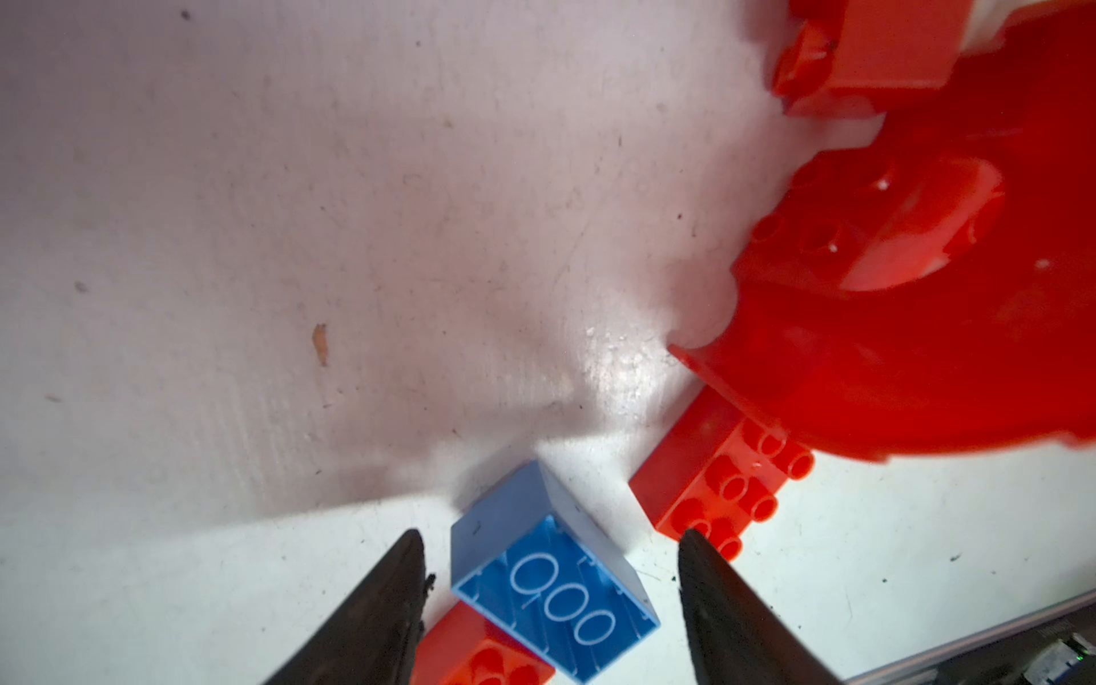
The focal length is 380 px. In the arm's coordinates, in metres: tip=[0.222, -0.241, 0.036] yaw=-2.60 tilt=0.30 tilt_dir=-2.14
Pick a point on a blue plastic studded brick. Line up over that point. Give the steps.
Blue plastic studded brick: pixel (551, 586)
Where the gripper would land: (549, 553)
Error right in the picture ≈ 0.000 m
Error up in the picture ≈ -0.010 m
Picture right, in the arm's axes = (cos(yaw), sin(yaw)) = (cos(-2.60), sin(-2.60)) = (-0.857, -0.516)
Picture up, in the arm's axes = (-sin(yaw), cos(yaw)) = (0.516, -0.857)
Move = error right × picture right + error up × picture up = 0.000 × (-0.857, -0.516) + (-0.010) × (0.516, -0.857) = (-0.005, 0.009) m
Target = tip + move = (0.222, -0.241) + (-0.005, 0.009) = (0.217, -0.232) m
Length of the move = √((-0.005)² + 0.009²) = 0.010 m
Lined up before the move (within 0.02 m)? 0.010 < 0.02, so yes
